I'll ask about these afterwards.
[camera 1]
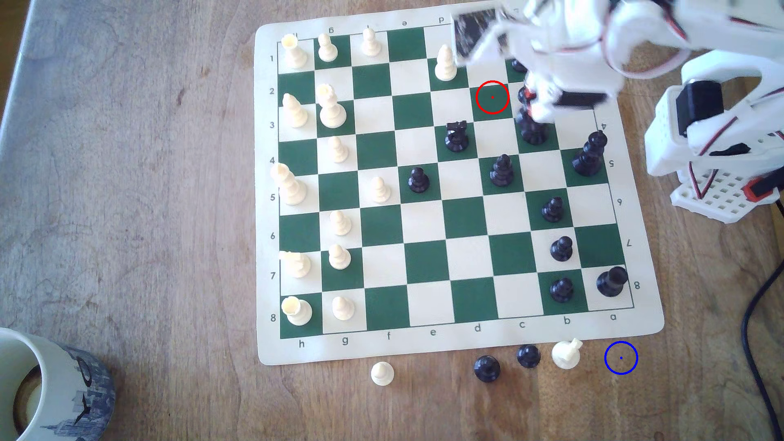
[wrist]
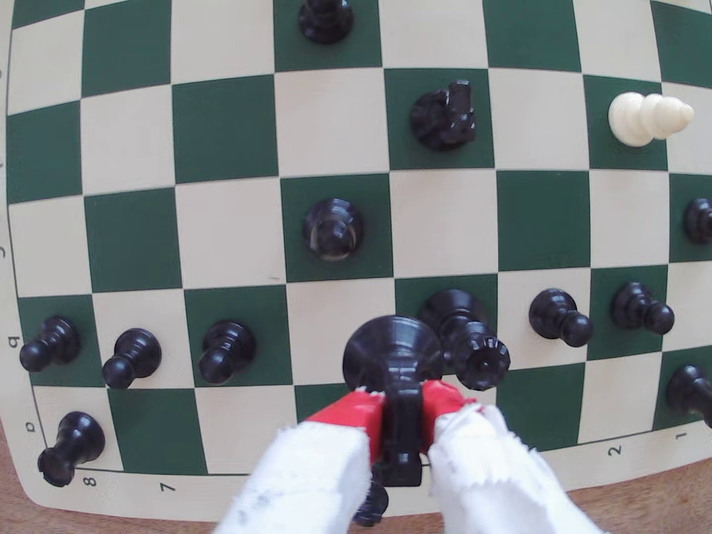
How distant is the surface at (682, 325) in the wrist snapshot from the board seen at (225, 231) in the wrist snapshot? 18.3 centimeters.
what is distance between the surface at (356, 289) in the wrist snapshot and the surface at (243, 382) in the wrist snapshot 5.3 centimeters.
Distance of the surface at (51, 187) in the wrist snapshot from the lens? 20.0 centimeters.
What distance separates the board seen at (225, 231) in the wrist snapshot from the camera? 20.5 centimeters.
